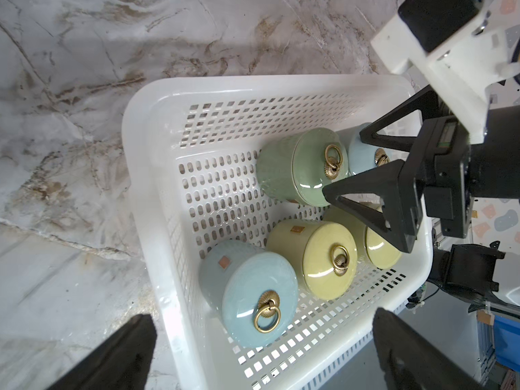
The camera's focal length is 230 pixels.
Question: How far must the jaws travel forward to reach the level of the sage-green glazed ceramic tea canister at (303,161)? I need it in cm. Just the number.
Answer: 15

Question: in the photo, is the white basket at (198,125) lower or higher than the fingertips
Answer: higher

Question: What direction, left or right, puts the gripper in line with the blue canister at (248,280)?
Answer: left

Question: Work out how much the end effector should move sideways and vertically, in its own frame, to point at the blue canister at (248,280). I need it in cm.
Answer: 1 to the left, then 6 down

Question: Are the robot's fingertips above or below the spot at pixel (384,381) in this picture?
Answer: above

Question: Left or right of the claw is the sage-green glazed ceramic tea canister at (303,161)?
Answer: right

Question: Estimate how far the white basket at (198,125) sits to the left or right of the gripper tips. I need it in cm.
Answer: 6 to the left

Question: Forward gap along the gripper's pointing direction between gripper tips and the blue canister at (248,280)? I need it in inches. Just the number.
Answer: 3

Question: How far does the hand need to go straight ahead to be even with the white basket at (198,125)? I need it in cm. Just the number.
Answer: 14

